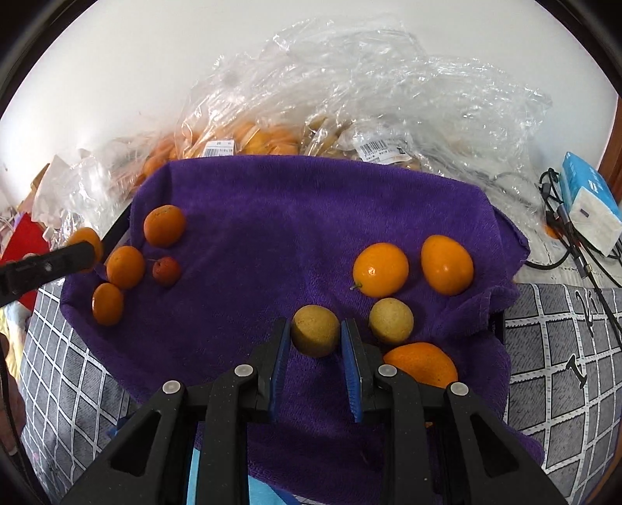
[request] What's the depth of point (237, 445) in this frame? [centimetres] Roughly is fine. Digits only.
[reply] 5
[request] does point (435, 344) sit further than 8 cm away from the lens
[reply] Yes.
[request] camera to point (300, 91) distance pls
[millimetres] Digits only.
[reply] 220
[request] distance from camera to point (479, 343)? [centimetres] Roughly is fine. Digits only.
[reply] 10
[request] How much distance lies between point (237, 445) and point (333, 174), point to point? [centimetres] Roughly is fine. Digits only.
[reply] 18
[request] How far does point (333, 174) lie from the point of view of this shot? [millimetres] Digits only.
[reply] 181
